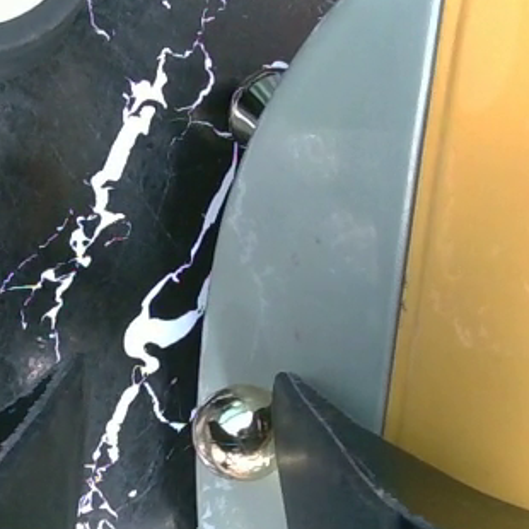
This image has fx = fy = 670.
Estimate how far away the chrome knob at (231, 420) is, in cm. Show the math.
Physical size: about 2.0 cm
Edge pixels: (230, 388), (235, 478)
Apparent size = sqrt((235 - 230)^2 + (478 - 388)^2) = 90 px
Distance = focal length * physical size / apparent size = 670 * 2.0 / 90 = 14.9 cm
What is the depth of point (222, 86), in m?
0.202
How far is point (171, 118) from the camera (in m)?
0.197
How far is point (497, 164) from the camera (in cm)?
10.7
